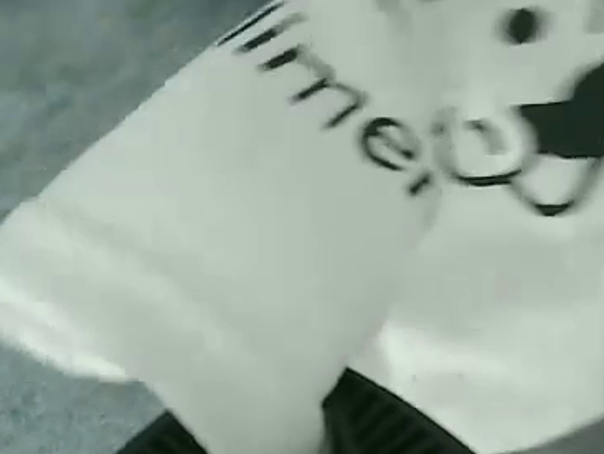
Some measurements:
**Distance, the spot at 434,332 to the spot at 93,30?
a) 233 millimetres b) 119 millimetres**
b

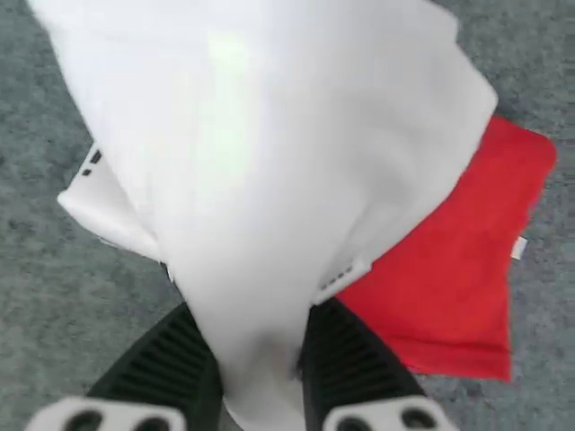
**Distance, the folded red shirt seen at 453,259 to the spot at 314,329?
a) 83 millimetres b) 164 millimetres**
b

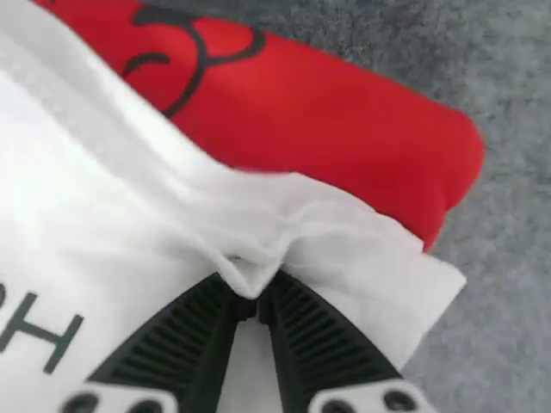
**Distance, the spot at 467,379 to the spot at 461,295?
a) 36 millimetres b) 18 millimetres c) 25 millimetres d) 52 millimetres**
d

